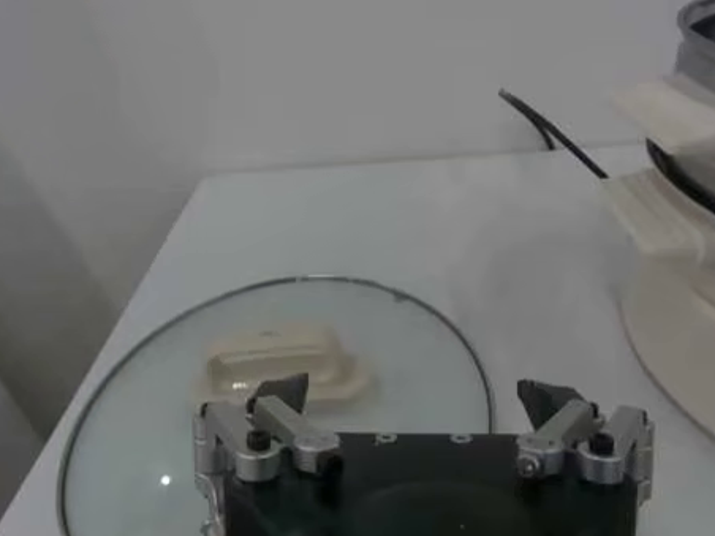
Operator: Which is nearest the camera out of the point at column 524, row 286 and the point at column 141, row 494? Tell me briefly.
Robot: The point at column 141, row 494 is the nearer one.
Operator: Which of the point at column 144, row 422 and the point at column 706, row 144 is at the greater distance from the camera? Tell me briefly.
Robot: That would be the point at column 144, row 422.
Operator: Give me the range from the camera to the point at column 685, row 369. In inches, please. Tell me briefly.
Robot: The point at column 685, row 369 sits about 12.6 inches away.
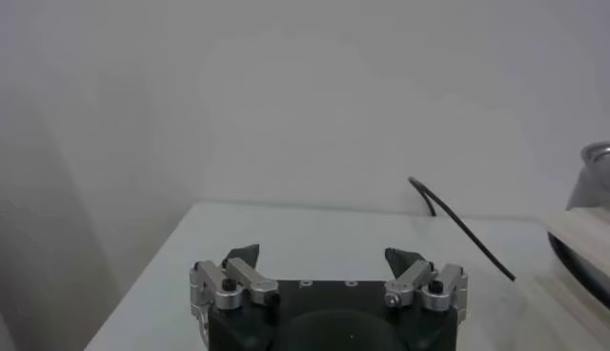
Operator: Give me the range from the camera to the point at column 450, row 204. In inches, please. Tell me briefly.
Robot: The point at column 450, row 204 sits about 23.3 inches away.
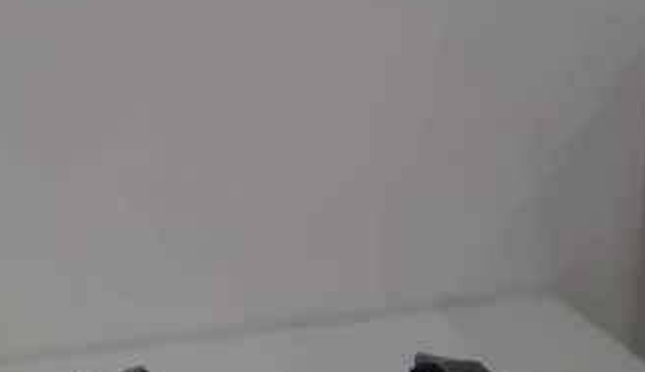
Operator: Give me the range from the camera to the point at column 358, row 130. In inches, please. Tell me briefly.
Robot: The point at column 358, row 130 sits about 21.8 inches away.
